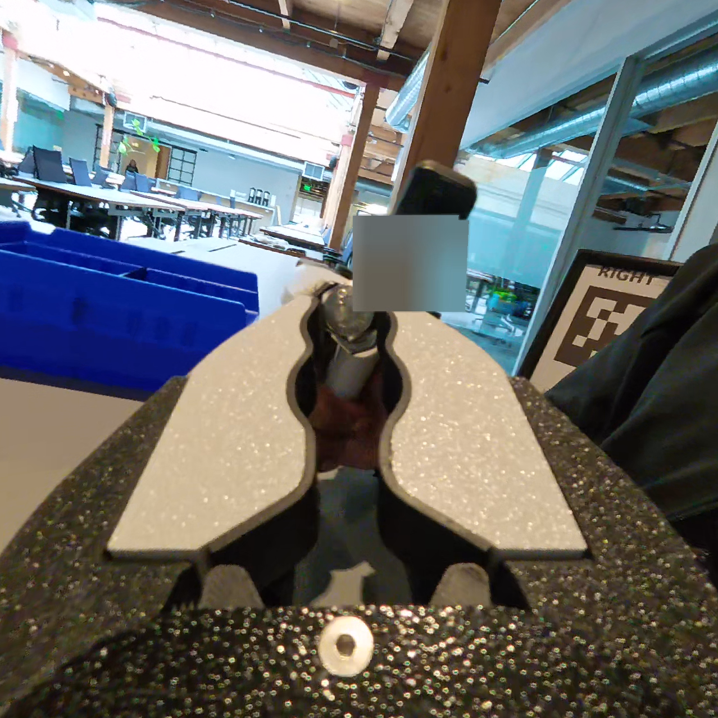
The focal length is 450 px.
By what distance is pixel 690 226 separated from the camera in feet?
6.554

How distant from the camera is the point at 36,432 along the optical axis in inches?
12.41

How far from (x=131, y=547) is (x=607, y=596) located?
6.4cm

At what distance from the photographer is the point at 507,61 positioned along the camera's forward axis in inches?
176.54

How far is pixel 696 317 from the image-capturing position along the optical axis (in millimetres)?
378

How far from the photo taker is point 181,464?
76mm

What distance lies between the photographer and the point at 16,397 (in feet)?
1.151

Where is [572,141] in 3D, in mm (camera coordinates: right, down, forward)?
(2117, -2175, 4419)

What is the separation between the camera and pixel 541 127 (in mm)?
4252

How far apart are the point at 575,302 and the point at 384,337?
81.2 centimetres

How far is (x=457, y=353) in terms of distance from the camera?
0.342 ft

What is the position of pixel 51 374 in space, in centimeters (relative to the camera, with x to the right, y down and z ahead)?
(-27.4, 1.2, 40.0)
